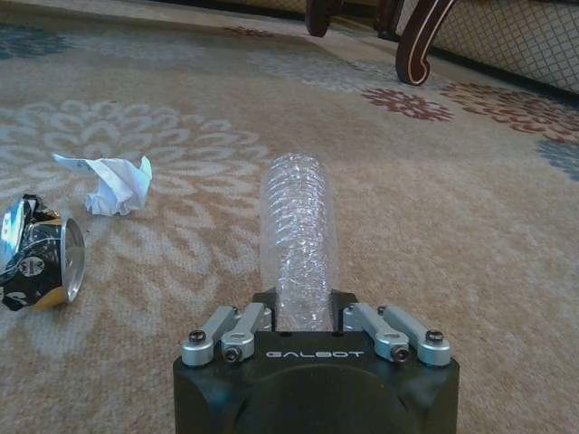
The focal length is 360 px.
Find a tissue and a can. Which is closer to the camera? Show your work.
Tissue: at (117, 183), depth ≈ 30.4 cm
Can: at (42, 254), depth ≈ 20.1 cm
Depths: 20.1 < 30.4
Closer to the camera: can
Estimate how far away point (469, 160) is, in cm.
57.1
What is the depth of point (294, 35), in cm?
141.7
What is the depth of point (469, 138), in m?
0.662
